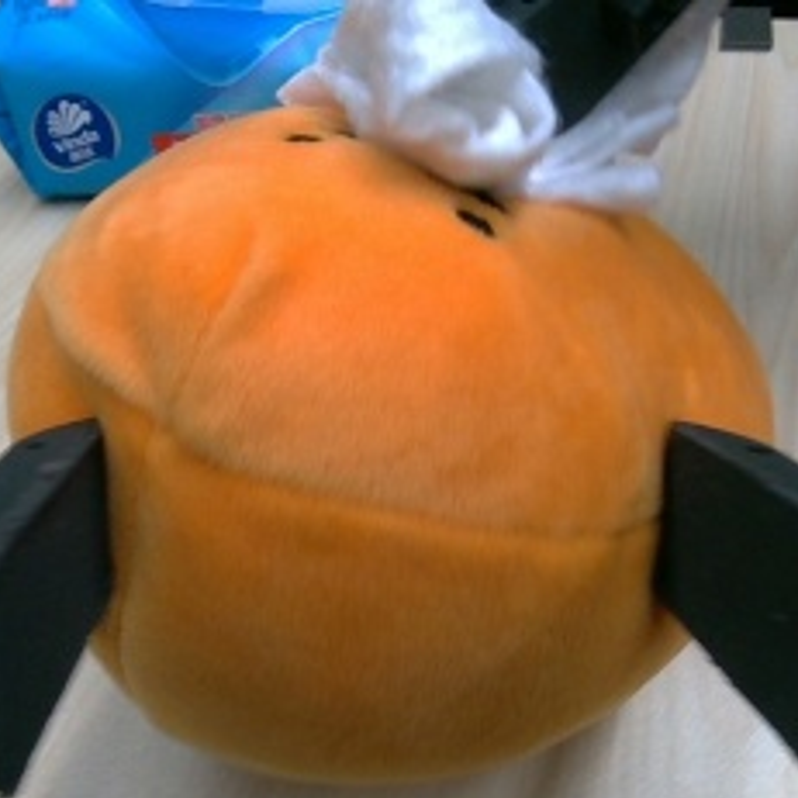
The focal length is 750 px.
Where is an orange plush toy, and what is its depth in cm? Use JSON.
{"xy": [385, 357], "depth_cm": 7.3}
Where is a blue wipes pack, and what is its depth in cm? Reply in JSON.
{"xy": [115, 74], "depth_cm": 26.5}
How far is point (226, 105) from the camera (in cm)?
26.4
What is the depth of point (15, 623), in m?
0.06
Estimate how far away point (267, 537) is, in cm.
7.2
